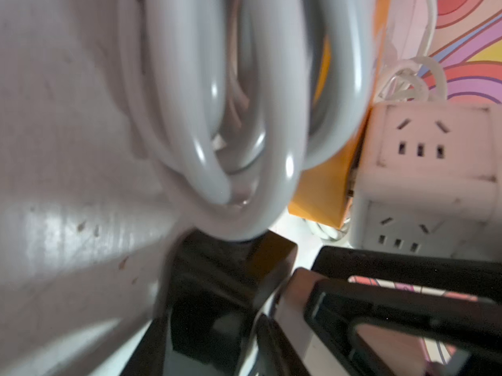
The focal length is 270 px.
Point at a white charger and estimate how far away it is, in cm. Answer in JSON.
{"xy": [453, 194], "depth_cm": 9.7}
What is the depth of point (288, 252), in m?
0.11
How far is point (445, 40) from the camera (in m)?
0.44
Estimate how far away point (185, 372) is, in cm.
9.6
